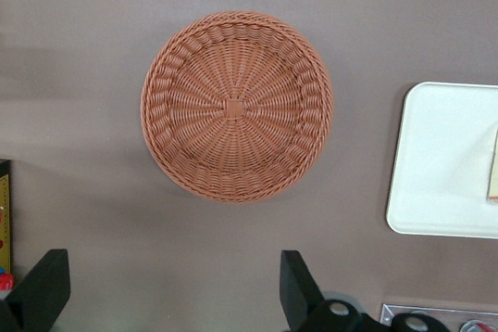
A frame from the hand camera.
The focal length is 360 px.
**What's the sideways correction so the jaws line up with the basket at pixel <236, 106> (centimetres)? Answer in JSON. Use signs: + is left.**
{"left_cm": -6.7}

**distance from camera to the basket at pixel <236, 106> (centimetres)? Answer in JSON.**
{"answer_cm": 59.0}

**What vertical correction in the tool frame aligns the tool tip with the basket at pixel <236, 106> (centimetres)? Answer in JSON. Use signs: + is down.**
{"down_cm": -3.6}

